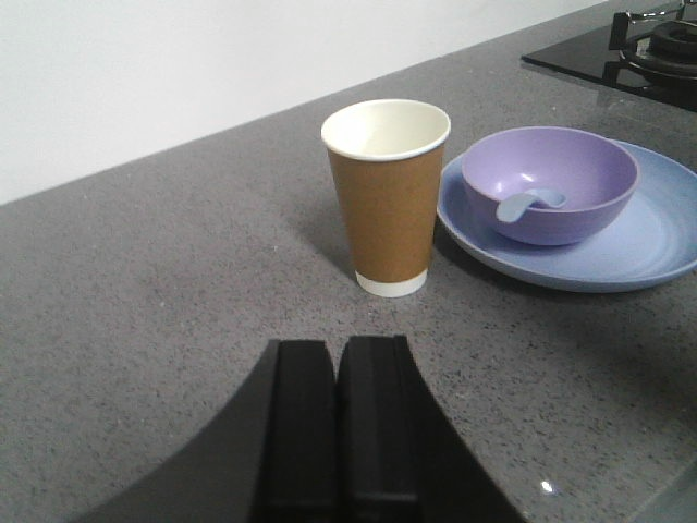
**Question:** Between the surface at (383, 481) and the surface at (618, 256), how far is it? Report lengths in cm. Round it. Digits only.
**Answer:** 41

**Question:** How far is the surface at (624, 221) from the surface at (190, 270)? Report lengths in cm. Round it. Digits only.
**Answer:** 37

**Question:** Depth order question: does the surface at (394, 78) come after the surface at (624, 221) going away from the camera?
**Answer:** yes

**Question:** Work out how far the surface at (241, 182) is from the camera's viewpoint. Report lengths in cm. Round it. Digits only.
**Answer:** 59

**Question:** quick check: the surface at (190, 270) or the surface at (383, 481) closer to cam?
**Answer:** surface at (383, 481)

